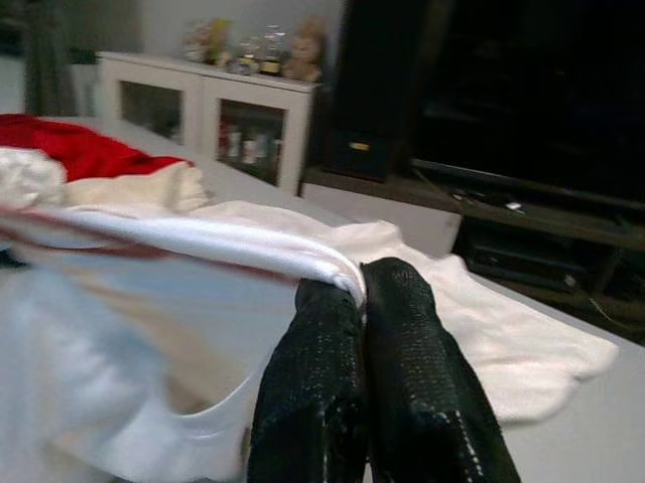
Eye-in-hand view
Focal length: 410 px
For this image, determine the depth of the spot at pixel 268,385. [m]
It's roughly 0.061 m from the lens.
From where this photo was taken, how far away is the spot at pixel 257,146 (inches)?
The camera is 55.8 in from the spot at pixel 257,146.
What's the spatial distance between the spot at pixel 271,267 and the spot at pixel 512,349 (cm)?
My estimate is 43.1 cm.
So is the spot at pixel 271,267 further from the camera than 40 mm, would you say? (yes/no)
yes
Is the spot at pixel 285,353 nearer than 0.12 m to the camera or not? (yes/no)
yes
